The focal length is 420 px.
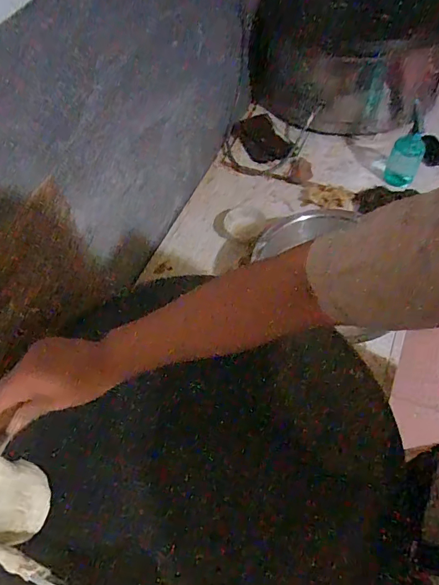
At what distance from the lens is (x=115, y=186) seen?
0.856 meters

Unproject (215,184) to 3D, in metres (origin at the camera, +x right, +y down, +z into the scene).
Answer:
(-0.012, -0.300, 1.155)

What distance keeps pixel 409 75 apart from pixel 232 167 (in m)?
0.501

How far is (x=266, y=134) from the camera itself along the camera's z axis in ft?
4.211

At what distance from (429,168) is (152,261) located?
747mm

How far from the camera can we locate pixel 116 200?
872 millimetres

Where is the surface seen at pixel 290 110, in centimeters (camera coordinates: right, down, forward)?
(20.3, -52.2, 119.3)

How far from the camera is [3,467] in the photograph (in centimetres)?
49.9

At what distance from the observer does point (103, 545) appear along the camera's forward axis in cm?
49.0

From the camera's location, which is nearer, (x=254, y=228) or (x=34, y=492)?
(x=34, y=492)

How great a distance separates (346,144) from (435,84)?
268 mm

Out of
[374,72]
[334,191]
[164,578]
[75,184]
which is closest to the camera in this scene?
[164,578]

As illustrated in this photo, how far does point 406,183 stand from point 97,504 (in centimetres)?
102.0

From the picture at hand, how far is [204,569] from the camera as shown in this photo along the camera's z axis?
1.571 feet

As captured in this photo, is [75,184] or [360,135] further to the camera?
[360,135]

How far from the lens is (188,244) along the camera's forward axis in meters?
1.060

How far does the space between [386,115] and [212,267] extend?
2.223 ft

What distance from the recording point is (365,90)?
1.095 m

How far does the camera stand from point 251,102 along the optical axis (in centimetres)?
125.6

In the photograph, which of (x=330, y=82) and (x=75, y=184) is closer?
(x=75, y=184)

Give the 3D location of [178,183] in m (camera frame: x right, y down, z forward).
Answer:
(-0.106, -0.280, 1.073)

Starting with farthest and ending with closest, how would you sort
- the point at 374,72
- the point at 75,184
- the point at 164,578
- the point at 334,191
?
the point at 334,191 > the point at 374,72 > the point at 75,184 > the point at 164,578

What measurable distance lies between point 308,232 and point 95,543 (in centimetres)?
72.9
